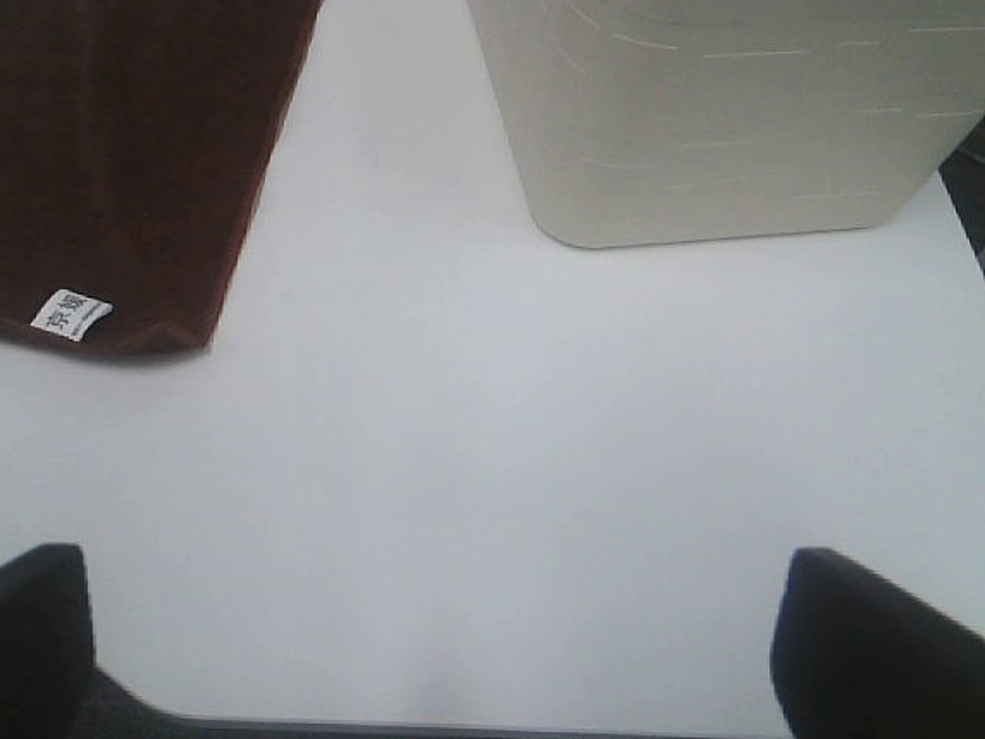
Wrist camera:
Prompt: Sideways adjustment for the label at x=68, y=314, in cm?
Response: left: 17.1 centimetres

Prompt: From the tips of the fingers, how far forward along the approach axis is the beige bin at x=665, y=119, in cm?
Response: 29.6 centimetres

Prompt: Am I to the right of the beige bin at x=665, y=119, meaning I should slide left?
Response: no

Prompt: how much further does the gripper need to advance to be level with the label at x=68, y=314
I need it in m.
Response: 0.307 metres

